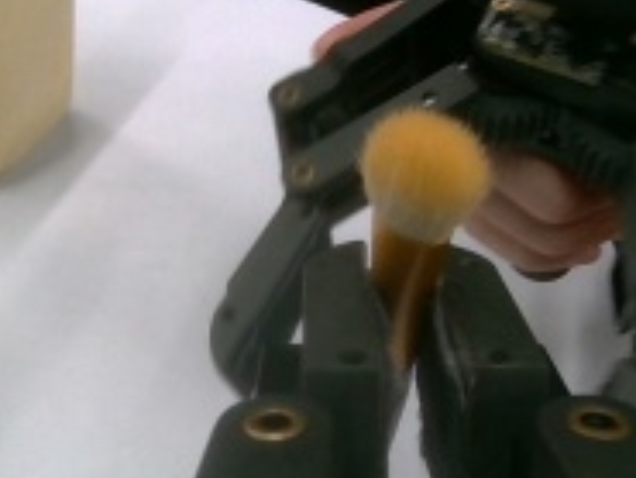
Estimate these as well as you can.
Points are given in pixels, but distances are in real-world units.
Please determine how far apart the spot at pixel (458, 304) and the spot at pixel (91, 115) are. A rough figure will do. Write numbers in words.
Thirty-three centimetres.
depth of the spot at pixel (142, 324) relative to the spot at pixel (510, 118), how much more
A rough figure will do. Write numbers in words.
Fourteen centimetres.
Please report the distance between the lens and the spot at pixel (458, 304). A rough figure will do. Write numbers in words.
Nine centimetres.
What's the depth to the spot at pixel (91, 115)? A rough figure will do. Write numbers in words.
Thirty-eight centimetres.
